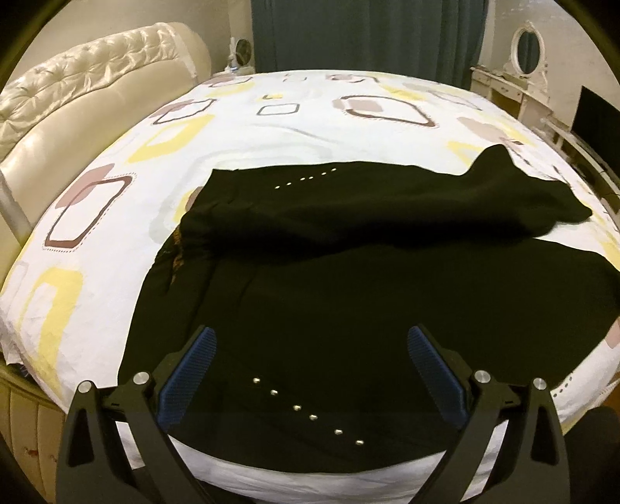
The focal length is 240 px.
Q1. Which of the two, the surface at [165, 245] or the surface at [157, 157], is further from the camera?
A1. surface at [157, 157]

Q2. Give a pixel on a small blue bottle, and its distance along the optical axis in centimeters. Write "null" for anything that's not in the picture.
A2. null

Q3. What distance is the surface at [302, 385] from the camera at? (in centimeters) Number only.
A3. 13.8

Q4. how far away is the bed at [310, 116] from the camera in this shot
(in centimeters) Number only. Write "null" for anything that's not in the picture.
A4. 45.9

